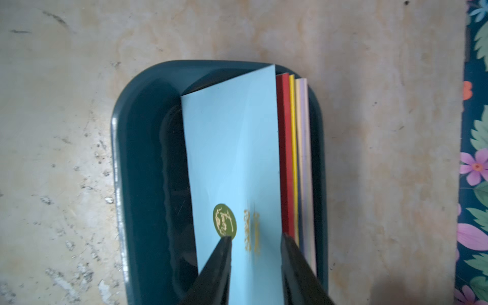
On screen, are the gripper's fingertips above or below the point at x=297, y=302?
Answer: above
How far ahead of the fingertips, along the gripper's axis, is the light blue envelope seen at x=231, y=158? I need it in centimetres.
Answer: 4.0
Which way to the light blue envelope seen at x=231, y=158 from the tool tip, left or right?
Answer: left
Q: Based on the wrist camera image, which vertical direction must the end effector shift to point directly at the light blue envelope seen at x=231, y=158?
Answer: up
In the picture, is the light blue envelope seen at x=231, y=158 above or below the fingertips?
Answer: above
